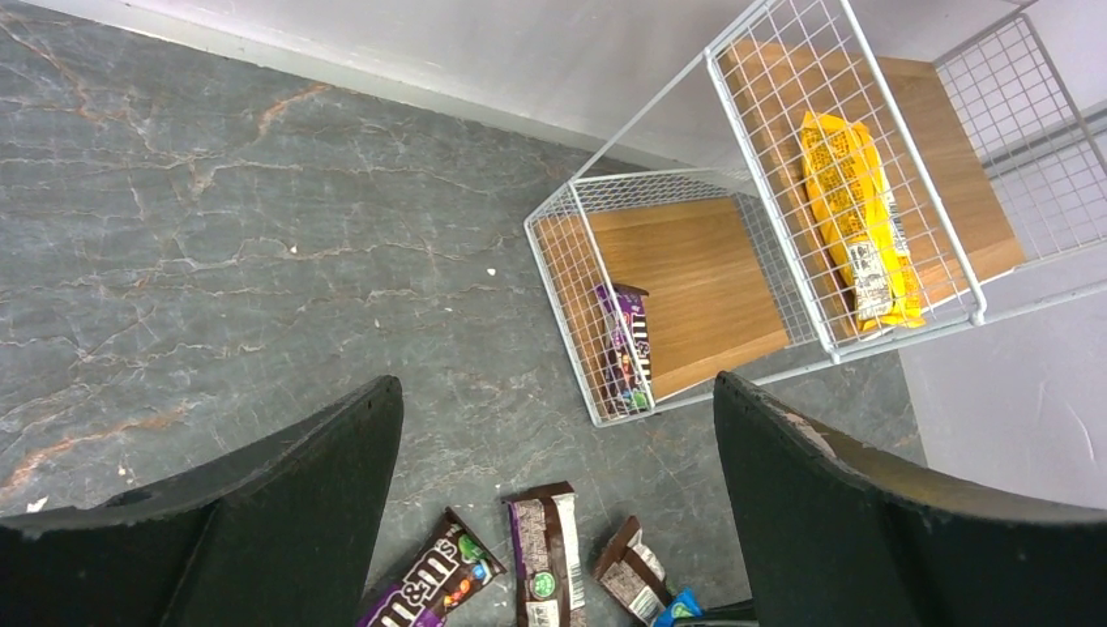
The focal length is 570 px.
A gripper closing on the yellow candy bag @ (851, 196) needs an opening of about 5cm.
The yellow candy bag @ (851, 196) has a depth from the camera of 31cm.
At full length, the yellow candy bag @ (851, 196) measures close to 12cm.
